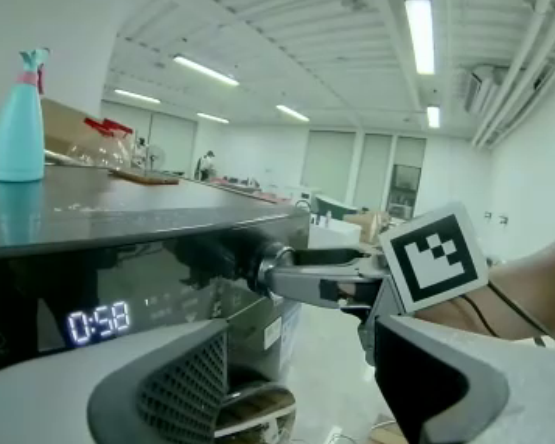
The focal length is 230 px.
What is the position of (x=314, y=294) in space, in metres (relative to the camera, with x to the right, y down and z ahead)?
(0.032, 0.064, 0.200)

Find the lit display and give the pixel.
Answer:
(97, 323)

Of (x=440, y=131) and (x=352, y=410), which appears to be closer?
(x=352, y=410)

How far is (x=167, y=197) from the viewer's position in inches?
11.51

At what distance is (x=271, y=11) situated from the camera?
2.24 meters

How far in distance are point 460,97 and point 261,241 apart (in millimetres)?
4604

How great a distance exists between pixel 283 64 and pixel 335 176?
269.7 cm

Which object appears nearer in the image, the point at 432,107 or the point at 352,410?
the point at 352,410

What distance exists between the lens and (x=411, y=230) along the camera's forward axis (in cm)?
15.3

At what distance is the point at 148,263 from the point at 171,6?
3.87m

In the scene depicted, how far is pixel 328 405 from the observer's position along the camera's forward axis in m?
1.11

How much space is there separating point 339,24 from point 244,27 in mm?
1322

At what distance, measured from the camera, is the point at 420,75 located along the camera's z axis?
2.75m

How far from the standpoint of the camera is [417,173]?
14.530 feet

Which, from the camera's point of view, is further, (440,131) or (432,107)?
(440,131)

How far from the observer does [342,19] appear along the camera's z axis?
2098 millimetres

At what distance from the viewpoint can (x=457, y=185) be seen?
399.8 centimetres

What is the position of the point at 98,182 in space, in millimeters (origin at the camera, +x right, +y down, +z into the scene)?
(-284, -57, 323)
